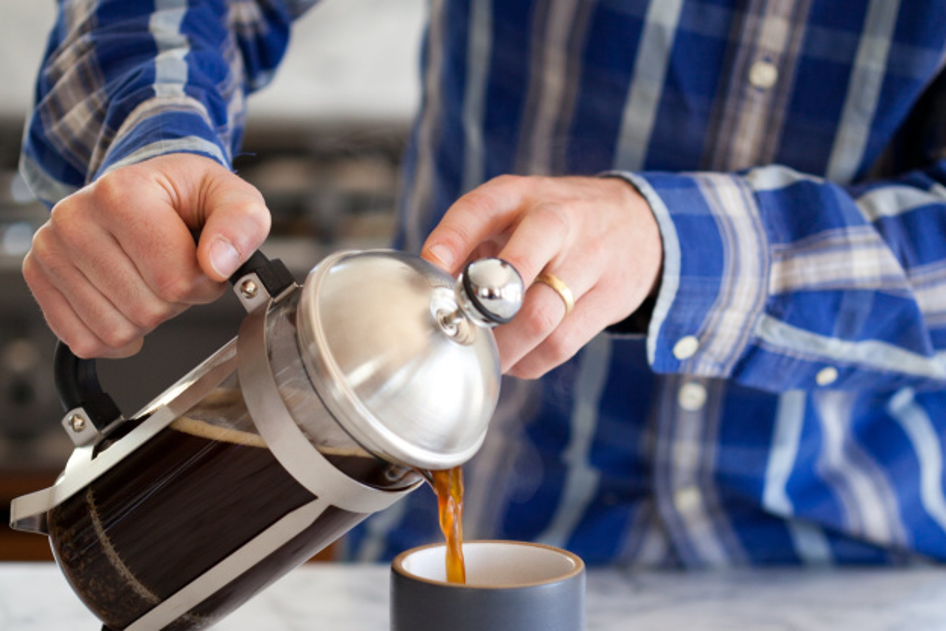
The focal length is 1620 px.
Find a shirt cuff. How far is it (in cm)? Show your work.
Position in the image: (705, 270)
Endpoints: (704, 173), (707, 376)
Size in the image = √((707 - 704)² + (376 - 173)²) = 203 px
Real size ≈ 10.2 cm
Depth = focal length × real size / size in the image = 1620 × 10.2 / 203 = 81.4 cm
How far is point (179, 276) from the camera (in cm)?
68.1
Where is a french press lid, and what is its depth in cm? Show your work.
Position in the image: (407, 351)
Endpoints: (331, 257), (479, 445)
Size in the image = √((479 - 331)² + (445 - 257)²) = 239 px
Real size ≈ 9.3 cm
Depth = focal length × real size / size in the image = 1620 × 9.3 / 239 = 63.0 cm
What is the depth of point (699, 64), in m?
0.954
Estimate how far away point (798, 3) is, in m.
0.930
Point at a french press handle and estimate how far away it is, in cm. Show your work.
Position in the image: (87, 375)
Endpoints: (59, 399), (281, 263)
Size in the image = √((281 - 59)² + (399 - 263)²) = 260 px
Real size ≈ 11.4 cm
Depth = focal length × real size / size in the image = 1620 × 11.4 / 260 = 71.0 cm
